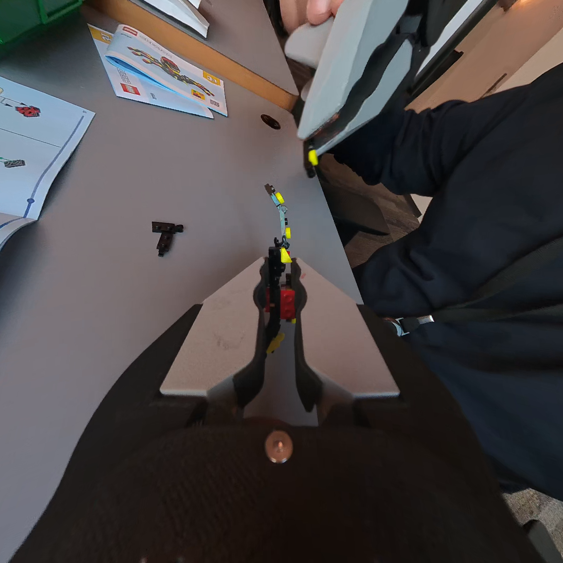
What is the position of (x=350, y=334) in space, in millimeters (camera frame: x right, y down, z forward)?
(24, 18, 82)

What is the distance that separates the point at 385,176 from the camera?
0.382 m

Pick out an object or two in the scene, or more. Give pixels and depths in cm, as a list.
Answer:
- desk [137,183]: 19.5 cm

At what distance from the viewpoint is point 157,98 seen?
0.263 m

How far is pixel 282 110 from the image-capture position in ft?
1.388

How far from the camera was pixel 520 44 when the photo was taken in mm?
2987

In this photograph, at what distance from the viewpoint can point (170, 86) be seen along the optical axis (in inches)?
11.13

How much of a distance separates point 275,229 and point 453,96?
5.025 meters

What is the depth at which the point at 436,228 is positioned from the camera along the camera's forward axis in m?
0.297

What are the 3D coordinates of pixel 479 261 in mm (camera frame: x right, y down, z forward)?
(211, -21, 252)

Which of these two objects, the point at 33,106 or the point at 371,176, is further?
the point at 371,176

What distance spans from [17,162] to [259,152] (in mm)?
232

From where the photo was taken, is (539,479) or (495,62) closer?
(539,479)

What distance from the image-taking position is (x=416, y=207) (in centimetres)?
270.3

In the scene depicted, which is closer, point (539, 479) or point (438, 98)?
point (539, 479)

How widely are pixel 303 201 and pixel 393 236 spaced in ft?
6.478

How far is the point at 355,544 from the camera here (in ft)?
0.126

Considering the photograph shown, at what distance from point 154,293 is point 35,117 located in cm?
17.0
